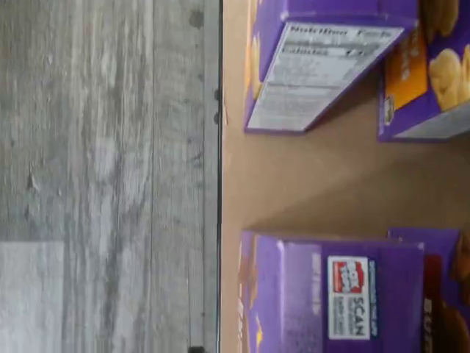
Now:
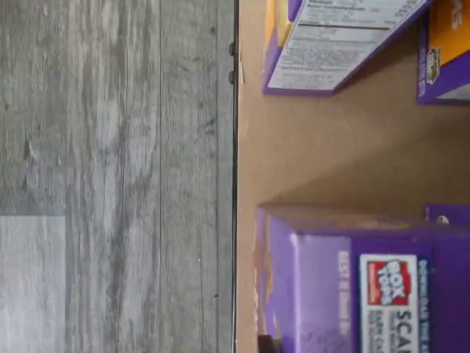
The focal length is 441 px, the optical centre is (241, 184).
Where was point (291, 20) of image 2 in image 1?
[262, 81]
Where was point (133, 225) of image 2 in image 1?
[126, 249]
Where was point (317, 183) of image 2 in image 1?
[291, 210]
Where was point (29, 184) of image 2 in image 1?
[31, 213]
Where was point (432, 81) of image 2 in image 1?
[389, 123]
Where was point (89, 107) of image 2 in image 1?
[88, 143]
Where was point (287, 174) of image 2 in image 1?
[265, 203]
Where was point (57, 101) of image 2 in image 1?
[59, 138]
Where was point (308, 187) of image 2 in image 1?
[283, 214]
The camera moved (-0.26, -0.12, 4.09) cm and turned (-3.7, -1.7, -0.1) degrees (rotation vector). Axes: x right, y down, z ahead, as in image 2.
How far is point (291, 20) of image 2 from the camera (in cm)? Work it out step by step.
In image 1: (262, 81)
Lens distortion: small
Without the rotation = (262, 81) rotated by (3.7, 1.7, 0.1) degrees = (276, 50)
Disparity in y = 50 - 20 = 30 px
Pixels from centre = 50 - 184 = -134 px
Depth = (focal length * move down - pixels from centre * move ahead) / disparity = (441 * (-0.12) - (-134) * 4.09) / 30 = (-52.92 - (-548.06)) / 30 = 495.14 / 30 = 16.5 cm
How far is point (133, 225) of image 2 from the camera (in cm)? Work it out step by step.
In image 1: (126, 249)
Lens distortion: small
Without the rotation = (126, 249) rotated by (3.7, 1.7, 0.1) degrees = (141, 220)
Disparity in x = 141 - 133 = 8 px, too small to triangulate
Estimated depth: about 36.6 cm
